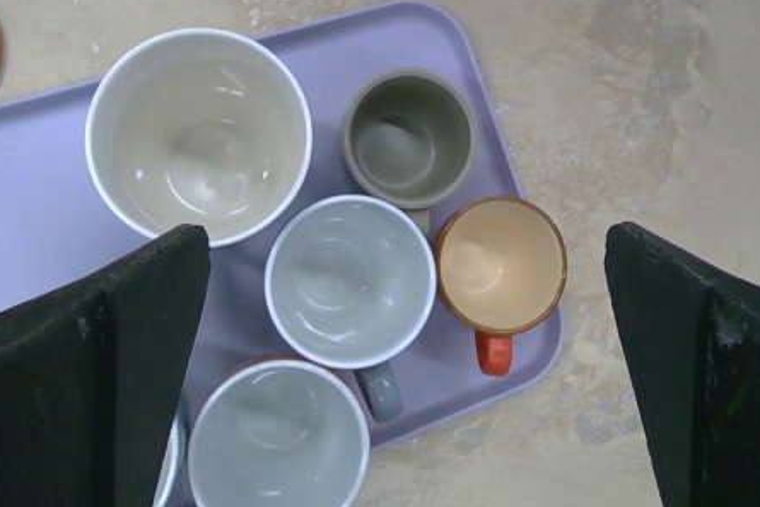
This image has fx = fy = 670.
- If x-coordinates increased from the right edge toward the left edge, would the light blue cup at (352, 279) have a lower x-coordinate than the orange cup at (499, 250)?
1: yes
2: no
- 2
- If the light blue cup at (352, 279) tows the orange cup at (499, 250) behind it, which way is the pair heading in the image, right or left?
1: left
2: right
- 1
